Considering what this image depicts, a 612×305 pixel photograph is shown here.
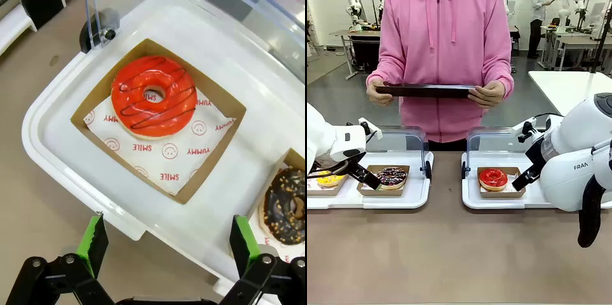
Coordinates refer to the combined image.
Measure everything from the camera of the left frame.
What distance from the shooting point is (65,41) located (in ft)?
0.904

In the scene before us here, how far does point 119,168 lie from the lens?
9.69 inches

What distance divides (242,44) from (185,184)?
219 millimetres

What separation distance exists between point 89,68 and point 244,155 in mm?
212

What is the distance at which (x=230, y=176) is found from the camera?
25.7 cm

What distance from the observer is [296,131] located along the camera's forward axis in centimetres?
27.8

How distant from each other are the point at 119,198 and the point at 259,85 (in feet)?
0.770

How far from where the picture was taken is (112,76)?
241 millimetres

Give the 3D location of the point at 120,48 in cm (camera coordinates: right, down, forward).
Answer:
(-4.1, -13.3, 27.3)

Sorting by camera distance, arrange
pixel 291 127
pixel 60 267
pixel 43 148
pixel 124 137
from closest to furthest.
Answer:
pixel 60 267 < pixel 43 148 < pixel 124 137 < pixel 291 127

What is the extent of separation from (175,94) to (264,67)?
16.3 cm

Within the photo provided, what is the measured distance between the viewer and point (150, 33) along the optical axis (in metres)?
0.283

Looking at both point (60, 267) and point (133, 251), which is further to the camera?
point (133, 251)

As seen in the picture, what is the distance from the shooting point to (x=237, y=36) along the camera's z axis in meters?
0.289

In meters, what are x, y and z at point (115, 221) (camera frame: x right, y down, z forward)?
(-0.037, 0.066, 0.216)

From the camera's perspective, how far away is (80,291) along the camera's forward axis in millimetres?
72

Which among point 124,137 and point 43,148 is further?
point 124,137
